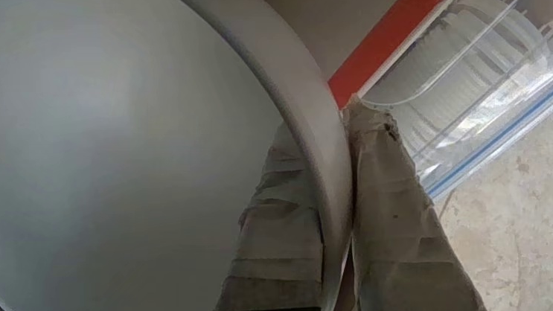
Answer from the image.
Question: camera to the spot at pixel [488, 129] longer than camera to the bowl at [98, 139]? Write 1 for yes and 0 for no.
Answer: 1

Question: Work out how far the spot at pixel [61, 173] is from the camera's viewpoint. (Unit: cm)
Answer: Approximately 17.2 centimeters.

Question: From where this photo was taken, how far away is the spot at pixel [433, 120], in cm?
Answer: Approximately 34.6 centimeters.

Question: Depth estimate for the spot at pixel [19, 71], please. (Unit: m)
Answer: Approximately 0.156 meters.

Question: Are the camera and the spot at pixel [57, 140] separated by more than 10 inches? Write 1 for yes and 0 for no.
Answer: 0

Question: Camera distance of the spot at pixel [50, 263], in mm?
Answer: Approximately 172 millimeters.

